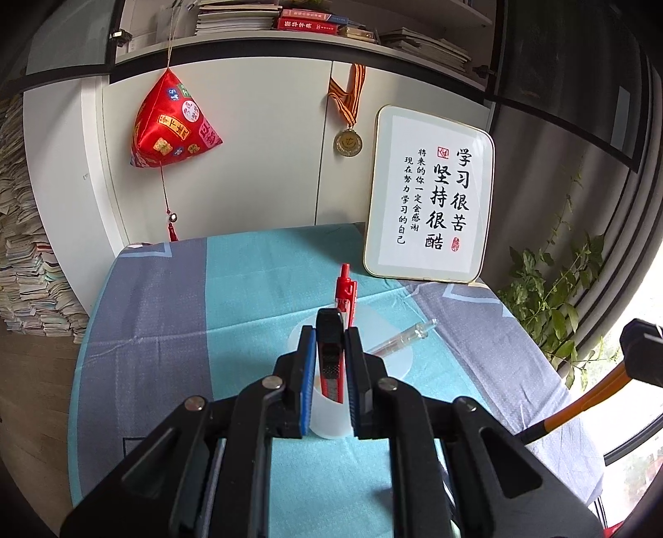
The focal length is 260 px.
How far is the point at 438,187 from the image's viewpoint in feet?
1.049

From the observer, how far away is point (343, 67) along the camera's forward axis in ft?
1.401

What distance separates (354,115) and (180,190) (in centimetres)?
43.3

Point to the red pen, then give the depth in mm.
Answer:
[345,290], 161 mm

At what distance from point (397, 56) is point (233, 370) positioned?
702mm

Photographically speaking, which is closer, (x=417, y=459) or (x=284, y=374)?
(x=417, y=459)

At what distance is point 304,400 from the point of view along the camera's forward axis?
2.88 inches

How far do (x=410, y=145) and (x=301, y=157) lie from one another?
314 mm

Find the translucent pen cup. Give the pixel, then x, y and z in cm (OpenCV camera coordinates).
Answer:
(327, 418), at (-0.3, 9.6, 14.4)

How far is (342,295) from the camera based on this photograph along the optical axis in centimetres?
16.1

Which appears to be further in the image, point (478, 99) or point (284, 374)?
point (478, 99)

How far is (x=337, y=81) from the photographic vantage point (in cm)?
44.8

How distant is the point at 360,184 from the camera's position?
2.087ft

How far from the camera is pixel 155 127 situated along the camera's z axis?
10.95 inches

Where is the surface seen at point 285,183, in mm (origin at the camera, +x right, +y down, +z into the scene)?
(-112, -206, 574)

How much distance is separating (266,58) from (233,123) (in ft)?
0.522

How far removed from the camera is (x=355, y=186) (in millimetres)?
634

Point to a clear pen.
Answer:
(404, 337)

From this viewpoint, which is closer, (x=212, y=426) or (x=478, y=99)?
(x=212, y=426)

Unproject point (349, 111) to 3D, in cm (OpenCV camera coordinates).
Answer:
(3.6, -35.3, 48.8)

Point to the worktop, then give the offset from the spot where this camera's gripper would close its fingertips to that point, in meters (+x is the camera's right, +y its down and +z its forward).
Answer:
(166,298), offset (-0.208, 0.001, 0.137)
